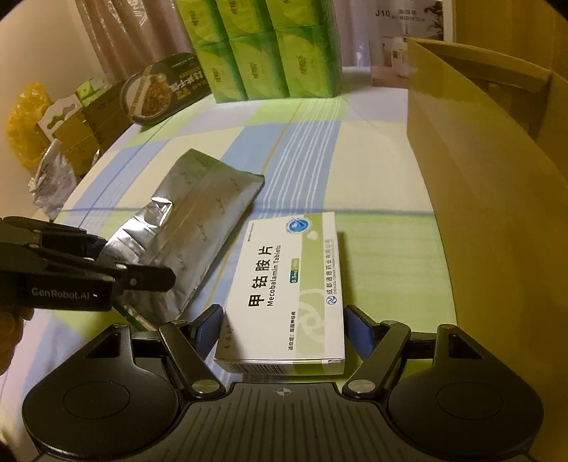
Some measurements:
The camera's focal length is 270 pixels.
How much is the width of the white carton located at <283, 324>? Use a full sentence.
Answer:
The white carton located at <283, 324> is approximately 62 mm in width.
